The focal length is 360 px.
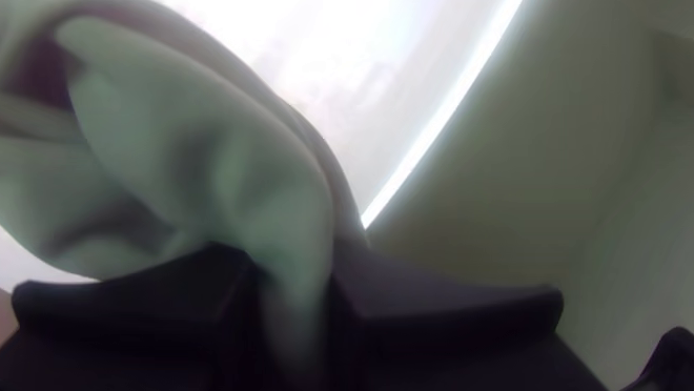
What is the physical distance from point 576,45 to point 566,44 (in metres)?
0.038

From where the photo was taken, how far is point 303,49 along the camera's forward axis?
1.621 ft

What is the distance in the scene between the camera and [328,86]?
0.536 m

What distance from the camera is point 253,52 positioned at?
469 millimetres

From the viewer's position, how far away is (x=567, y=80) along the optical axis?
0.663 metres

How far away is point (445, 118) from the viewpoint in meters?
0.644

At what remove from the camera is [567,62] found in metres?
0.646

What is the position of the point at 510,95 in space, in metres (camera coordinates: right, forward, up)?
(0.327, 0.639, 0.183)

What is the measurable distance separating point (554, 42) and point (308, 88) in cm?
53.6

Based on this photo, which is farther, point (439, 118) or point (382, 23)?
point (439, 118)

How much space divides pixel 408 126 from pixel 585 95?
18.42 inches

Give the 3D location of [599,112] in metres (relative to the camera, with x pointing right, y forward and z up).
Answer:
(0.634, 0.714, 0.170)

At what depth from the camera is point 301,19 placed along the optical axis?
47.0cm

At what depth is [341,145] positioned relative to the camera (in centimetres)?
59.4

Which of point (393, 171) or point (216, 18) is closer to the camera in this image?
point (216, 18)

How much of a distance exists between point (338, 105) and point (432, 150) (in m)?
0.211

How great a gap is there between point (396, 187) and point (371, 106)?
17.8 centimetres

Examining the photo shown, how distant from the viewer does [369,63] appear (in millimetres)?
538

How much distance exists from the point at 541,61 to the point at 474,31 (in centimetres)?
18.4

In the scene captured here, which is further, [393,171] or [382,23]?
[393,171]

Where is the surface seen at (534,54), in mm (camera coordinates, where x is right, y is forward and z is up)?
(392, 622, 266)
